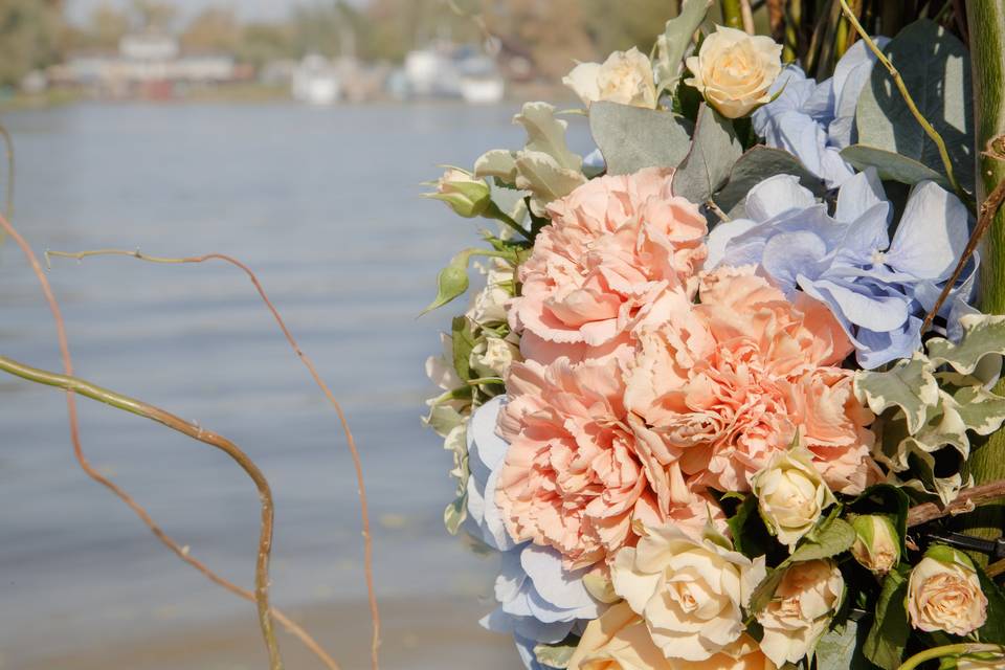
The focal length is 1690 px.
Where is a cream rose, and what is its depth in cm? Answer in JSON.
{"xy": [687, 590], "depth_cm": 45.7}
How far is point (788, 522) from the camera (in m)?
0.44
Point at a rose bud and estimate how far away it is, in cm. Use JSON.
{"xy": [462, 193], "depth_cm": 54.2}
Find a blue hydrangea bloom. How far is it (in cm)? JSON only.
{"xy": [856, 257], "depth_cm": 46.0}
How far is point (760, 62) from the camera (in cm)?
49.4
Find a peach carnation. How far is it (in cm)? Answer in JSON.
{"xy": [746, 384], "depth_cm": 46.1}
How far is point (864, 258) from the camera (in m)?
0.46
